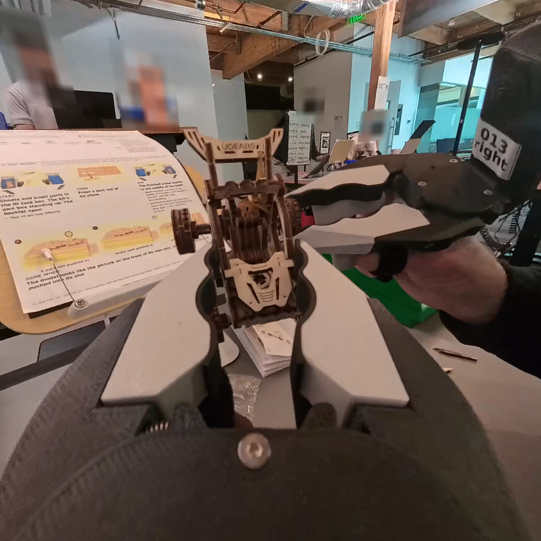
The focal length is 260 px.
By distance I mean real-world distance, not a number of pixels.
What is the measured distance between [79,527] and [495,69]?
0.814 ft

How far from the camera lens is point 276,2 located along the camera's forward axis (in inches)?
125.38

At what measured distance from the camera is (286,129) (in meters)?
1.703

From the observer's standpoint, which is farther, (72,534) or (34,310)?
(34,310)

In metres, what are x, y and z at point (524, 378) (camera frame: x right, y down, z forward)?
(0.361, 0.156, 0.398)

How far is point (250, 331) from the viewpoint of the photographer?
1.562 feet

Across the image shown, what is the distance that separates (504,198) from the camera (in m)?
0.184

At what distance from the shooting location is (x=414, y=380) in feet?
0.223

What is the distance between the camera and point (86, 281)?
1.063 feet

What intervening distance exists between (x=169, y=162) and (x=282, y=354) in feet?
1.319

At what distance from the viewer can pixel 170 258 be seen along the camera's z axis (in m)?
0.393

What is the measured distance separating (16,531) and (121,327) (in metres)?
0.045

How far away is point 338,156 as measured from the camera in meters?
2.783

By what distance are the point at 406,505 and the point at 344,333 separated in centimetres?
4.1

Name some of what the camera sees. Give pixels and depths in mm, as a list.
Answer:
- booklet [268, 342]: 428 mm
- wooden buggy model [248, 227]: 144 mm
- tilted board [73, 214]: 355 mm

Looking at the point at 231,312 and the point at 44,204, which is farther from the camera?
the point at 44,204

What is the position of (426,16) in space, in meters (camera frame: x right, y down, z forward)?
(2.072, -3.425, 3.641)

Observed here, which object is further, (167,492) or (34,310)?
(34,310)
